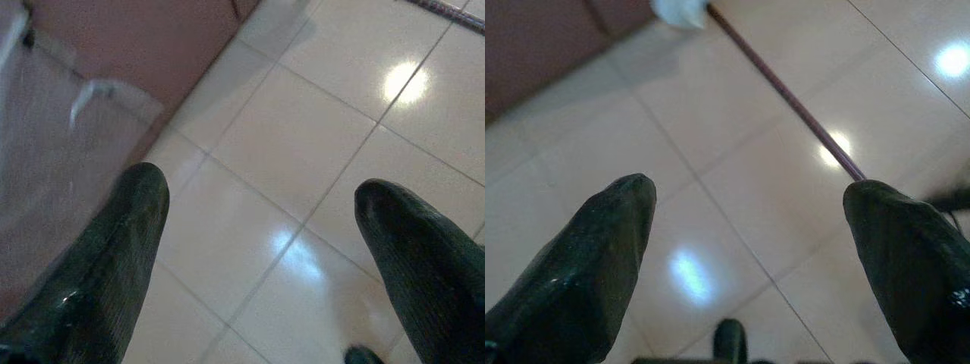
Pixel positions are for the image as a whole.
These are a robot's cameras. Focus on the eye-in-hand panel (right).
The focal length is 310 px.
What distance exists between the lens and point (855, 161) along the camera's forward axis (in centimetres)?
71.7

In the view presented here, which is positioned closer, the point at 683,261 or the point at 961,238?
the point at 961,238

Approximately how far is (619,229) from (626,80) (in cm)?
83.5

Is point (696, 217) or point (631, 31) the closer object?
point (696, 217)

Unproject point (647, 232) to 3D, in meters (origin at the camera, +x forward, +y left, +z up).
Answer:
(0.097, 0.026, -0.017)

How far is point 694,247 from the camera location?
68.1cm

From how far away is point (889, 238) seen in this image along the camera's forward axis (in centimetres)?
7.6

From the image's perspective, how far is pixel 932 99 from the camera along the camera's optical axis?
76.1 cm

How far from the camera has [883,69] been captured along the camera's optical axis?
2.553ft

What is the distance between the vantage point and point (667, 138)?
2.516 feet

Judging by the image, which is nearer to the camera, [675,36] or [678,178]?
[678,178]

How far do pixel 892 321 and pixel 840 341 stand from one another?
0.64 m

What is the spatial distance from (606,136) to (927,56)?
0.85m

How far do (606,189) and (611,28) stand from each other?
2.868 ft

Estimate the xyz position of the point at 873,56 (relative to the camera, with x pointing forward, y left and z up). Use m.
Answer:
(0.787, -0.378, 0.313)

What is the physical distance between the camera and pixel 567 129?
801 millimetres

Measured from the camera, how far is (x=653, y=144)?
0.77 m
